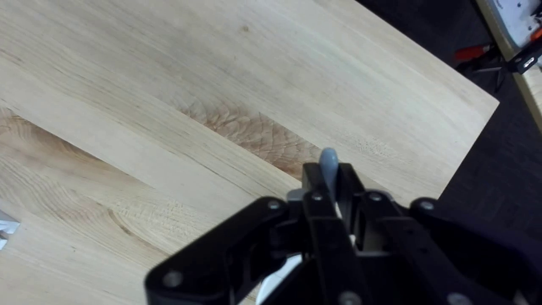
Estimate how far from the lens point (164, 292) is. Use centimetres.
Around 7.9 cm.
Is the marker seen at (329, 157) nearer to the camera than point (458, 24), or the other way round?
The marker seen at (329, 157).
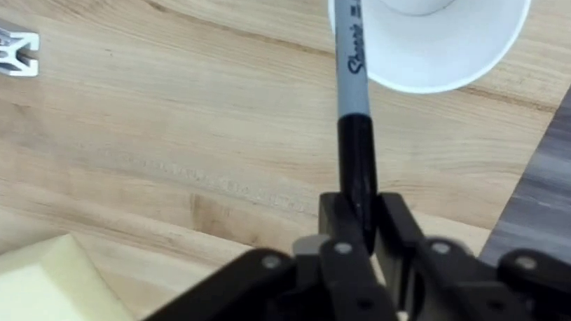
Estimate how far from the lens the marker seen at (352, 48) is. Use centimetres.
Around 18.9 cm.
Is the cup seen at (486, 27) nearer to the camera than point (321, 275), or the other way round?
Point (321, 275).
